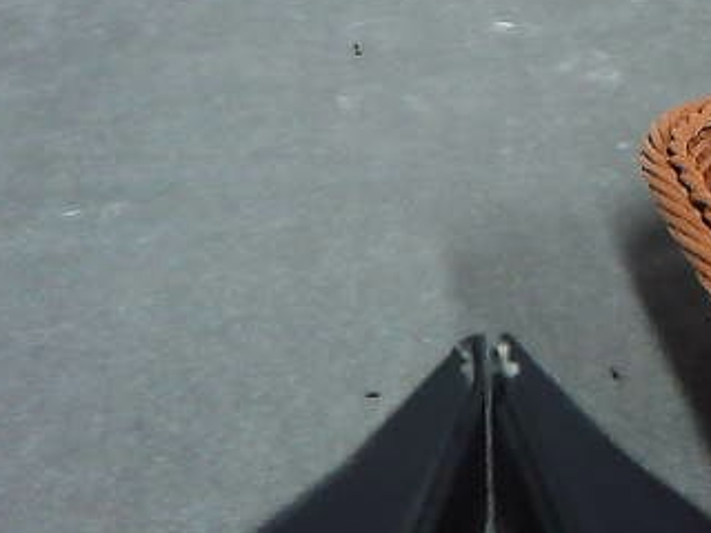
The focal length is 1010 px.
Is the separation between the surface at (158, 96) and the camera under 60cm? Answer yes or no.
Yes.
Roughly how far is the surface at (29, 172) from the surface at (158, 96) in the actual scene (centimetres)?
7.3
distance the surface at (432, 87) and the surface at (114, 81)
(Unit: centimetres)
15.6
What's the camera's distance to the surface at (114, 81) (centimetres)?
50.4
what's the real distance the surface at (321, 167) to the surface at (163, 1)
(Unit: centimetres)
22.0
Which is closer to the camera if you compare the surface at (321, 167) and the surface at (176, 65)?
surface at (321, 167)
